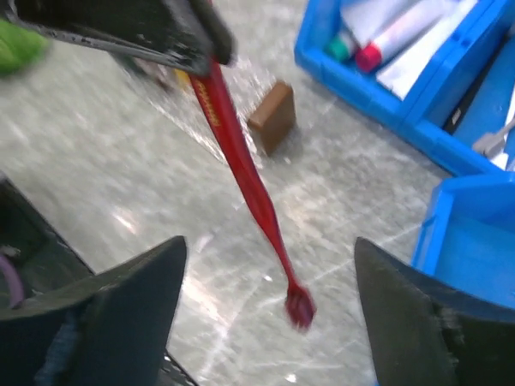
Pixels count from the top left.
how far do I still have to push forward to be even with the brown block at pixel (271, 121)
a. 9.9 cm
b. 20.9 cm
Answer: b
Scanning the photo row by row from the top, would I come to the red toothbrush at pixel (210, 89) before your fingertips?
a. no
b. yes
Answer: b
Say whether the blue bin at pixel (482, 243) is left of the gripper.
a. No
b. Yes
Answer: a
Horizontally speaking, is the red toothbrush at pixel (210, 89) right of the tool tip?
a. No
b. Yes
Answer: a
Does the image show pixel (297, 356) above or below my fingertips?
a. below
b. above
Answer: a
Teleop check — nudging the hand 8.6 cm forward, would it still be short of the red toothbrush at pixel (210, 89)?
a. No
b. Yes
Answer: a
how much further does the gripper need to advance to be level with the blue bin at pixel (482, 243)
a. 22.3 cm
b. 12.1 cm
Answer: b
